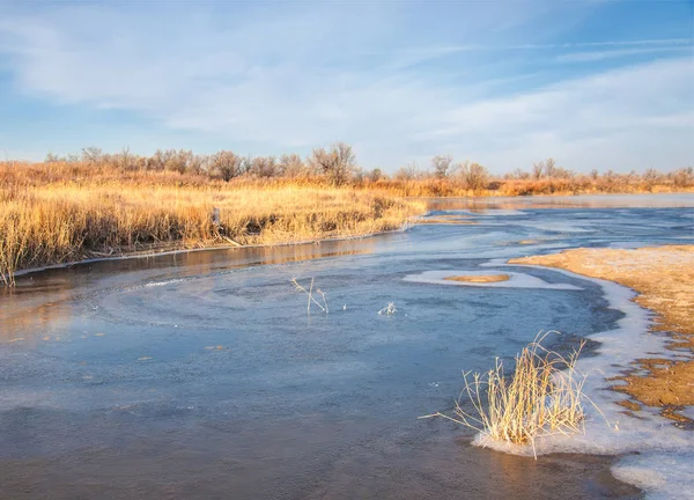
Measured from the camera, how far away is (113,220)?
13781 millimetres

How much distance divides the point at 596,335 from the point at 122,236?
11.1m

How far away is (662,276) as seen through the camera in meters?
9.24

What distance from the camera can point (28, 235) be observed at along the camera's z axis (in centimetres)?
1122

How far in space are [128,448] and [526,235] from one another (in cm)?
1572

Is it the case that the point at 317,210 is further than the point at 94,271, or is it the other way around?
the point at 317,210

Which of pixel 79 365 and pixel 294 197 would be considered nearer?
pixel 79 365

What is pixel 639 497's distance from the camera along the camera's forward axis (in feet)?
10.0

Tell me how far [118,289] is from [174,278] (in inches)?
47.0

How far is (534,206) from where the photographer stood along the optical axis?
1383 inches

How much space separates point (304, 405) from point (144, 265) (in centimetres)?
845

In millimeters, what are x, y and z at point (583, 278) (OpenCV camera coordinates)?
(3865, 463, 9633)

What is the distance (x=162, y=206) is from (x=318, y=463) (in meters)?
13.2

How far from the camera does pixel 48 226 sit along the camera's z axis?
11805mm

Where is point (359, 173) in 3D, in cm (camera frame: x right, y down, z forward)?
(98, -622, 4769)

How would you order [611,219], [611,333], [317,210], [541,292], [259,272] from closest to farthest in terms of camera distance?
[611,333] → [541,292] → [259,272] → [317,210] → [611,219]

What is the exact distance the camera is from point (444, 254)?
525 inches

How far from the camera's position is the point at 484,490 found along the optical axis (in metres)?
3.13

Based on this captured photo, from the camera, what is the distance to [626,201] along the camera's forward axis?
3872 centimetres

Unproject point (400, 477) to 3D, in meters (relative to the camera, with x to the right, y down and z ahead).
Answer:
(0.30, 1.27, 3.29)

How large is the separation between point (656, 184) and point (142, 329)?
67.6m

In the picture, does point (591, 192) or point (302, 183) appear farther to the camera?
point (591, 192)

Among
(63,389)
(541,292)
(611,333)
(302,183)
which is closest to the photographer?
(63,389)
